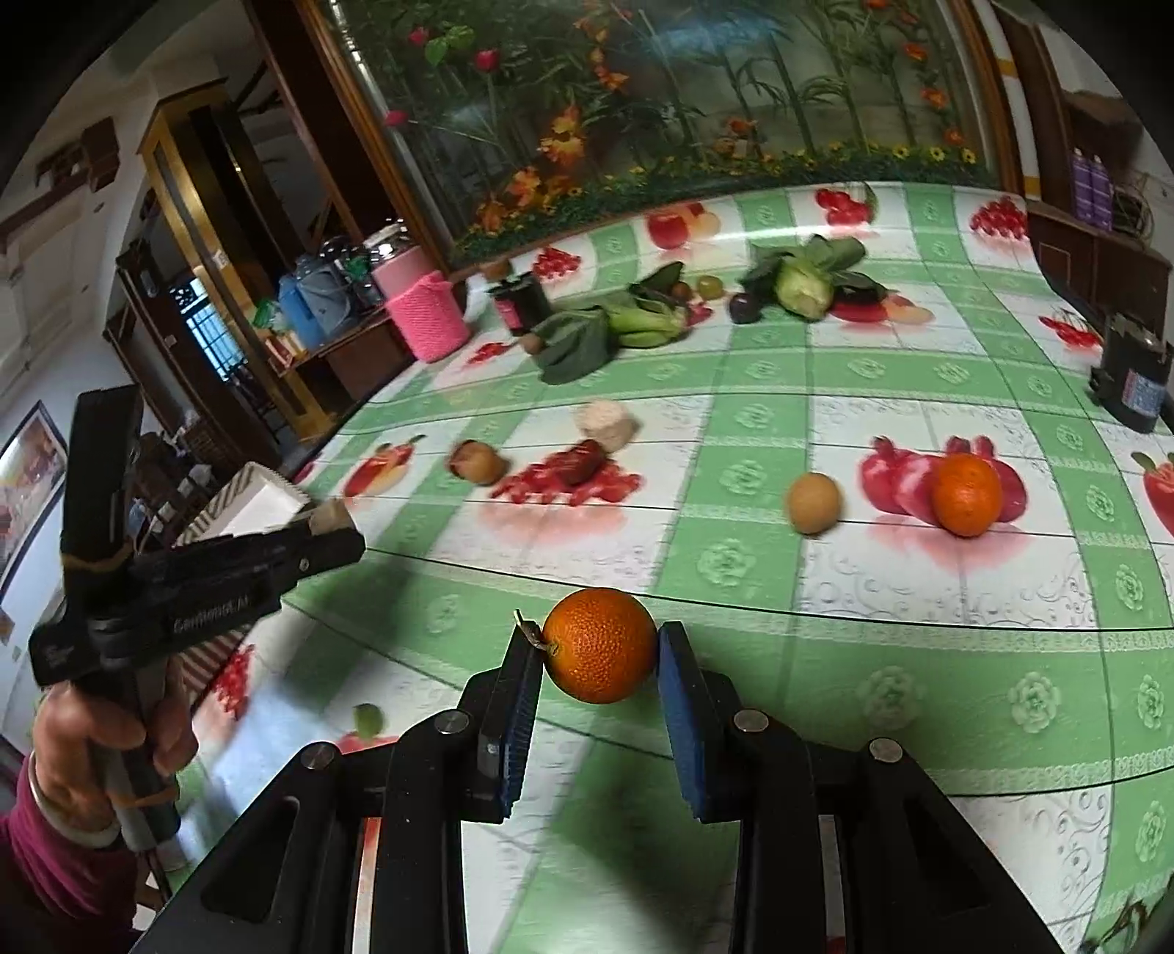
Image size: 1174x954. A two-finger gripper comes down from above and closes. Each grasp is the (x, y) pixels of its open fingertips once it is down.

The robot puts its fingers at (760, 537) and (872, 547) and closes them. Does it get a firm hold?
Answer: No

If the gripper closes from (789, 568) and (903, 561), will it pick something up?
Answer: No

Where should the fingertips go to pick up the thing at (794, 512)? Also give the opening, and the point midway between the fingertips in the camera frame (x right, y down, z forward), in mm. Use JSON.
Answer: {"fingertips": [[760, 517], [867, 514]], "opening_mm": 46, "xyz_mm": [91, -3, 169]}

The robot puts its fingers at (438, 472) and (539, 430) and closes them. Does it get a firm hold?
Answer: No

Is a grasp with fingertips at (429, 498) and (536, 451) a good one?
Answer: Yes

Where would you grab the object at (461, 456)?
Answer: [[446, 495], [516, 450]]

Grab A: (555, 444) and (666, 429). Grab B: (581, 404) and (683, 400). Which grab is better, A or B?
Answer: A

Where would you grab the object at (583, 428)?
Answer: [[562, 448], [655, 436]]

